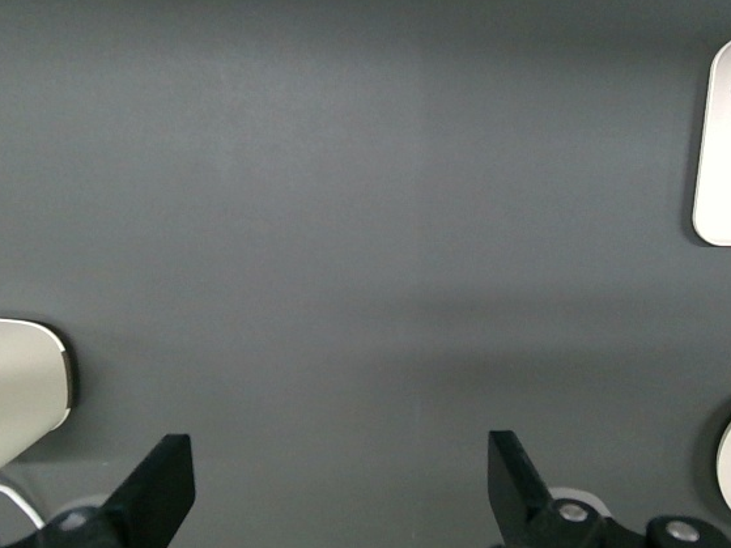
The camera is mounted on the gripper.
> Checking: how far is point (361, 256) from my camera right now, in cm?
57.0
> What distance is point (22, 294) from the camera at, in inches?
22.9
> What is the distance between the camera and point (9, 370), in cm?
49.1
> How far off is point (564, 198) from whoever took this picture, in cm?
55.6
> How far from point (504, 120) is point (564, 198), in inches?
4.3
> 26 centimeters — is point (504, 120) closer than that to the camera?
nope
